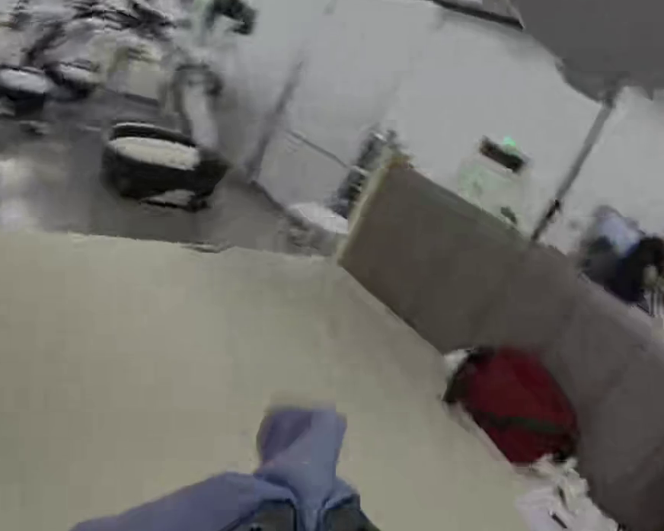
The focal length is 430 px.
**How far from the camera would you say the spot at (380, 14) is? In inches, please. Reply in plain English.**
105 inches or so.

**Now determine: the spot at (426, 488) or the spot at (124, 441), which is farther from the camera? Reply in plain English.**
I think the spot at (426, 488).

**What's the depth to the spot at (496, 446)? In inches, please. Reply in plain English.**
It's 30 inches away.

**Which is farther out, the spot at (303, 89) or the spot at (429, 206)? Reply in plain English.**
The spot at (303, 89) is further away.

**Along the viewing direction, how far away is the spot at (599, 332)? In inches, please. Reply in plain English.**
Estimated at 31 inches.

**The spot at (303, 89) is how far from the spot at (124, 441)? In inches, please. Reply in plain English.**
roughly 123 inches

